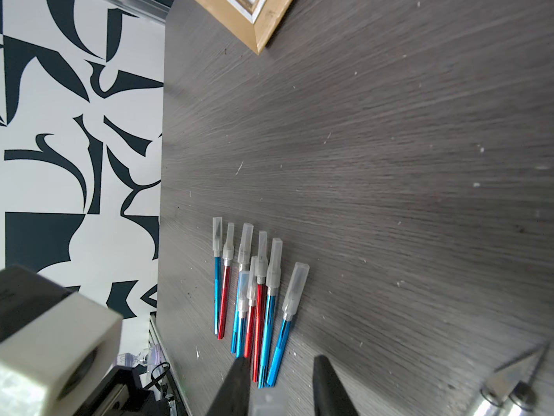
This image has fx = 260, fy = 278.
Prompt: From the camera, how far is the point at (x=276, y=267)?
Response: 233mm.

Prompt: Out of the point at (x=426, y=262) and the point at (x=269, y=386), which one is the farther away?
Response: The point at (x=269, y=386).

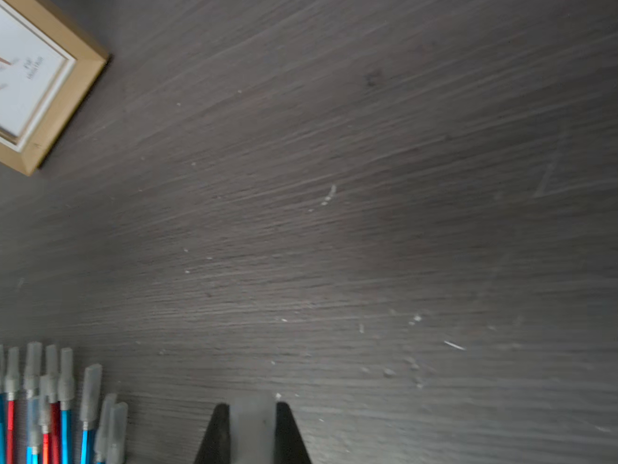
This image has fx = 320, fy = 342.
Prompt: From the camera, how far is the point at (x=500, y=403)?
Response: 148mm.

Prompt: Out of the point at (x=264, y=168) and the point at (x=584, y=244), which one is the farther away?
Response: The point at (x=264, y=168).

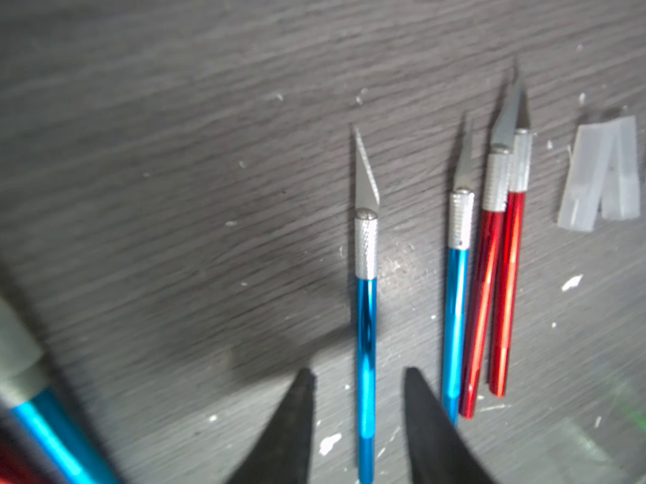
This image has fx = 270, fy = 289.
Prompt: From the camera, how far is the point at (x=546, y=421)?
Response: 149mm.

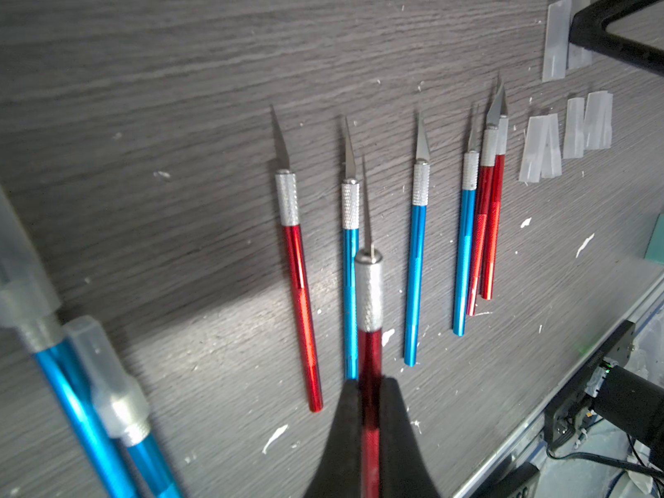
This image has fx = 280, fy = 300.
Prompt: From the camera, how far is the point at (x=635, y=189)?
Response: 267mm.

